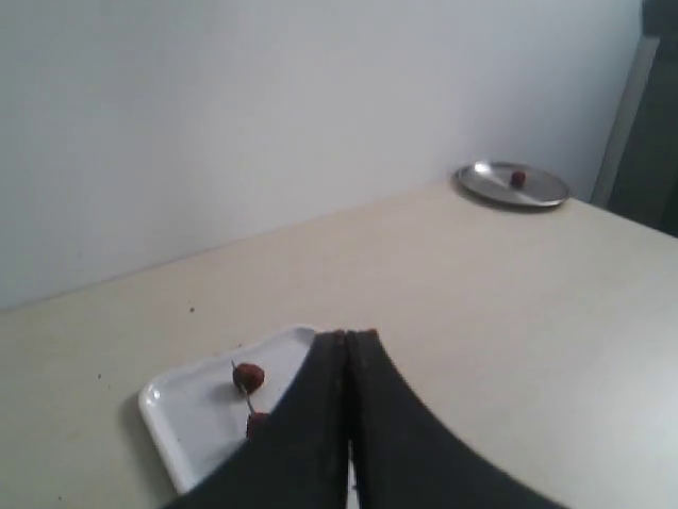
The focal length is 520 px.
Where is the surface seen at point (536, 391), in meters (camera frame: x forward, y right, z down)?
(0.524, 0.194, 0.134)

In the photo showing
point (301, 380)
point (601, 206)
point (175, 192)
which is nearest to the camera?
point (301, 380)

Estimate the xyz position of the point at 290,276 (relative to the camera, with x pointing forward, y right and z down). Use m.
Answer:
(0.677, -0.063, 0.028)

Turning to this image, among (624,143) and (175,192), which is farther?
(624,143)

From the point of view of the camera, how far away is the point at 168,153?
625 mm

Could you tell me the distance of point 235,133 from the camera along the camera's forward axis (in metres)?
0.67

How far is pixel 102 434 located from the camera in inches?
17.74

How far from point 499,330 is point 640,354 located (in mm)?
149

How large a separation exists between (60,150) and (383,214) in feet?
1.57

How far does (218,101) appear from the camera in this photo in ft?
2.08

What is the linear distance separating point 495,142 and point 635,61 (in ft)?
1.58

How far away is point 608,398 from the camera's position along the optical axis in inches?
20.53

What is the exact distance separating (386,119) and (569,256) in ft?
1.12

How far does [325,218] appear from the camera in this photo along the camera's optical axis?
32.68 inches

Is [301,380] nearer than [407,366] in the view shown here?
Yes

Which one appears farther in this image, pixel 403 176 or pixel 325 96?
pixel 403 176

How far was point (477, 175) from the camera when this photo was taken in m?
1.02

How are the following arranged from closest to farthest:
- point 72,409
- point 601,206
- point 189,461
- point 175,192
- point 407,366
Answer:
point 189,461 < point 72,409 < point 407,366 < point 175,192 < point 601,206

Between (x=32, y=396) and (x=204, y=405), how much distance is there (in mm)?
155

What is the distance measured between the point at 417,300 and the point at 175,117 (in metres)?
0.36

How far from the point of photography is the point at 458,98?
2.971 feet

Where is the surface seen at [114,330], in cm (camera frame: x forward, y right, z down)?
(56.6, -23.9, 8.1)

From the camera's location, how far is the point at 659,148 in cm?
144.8
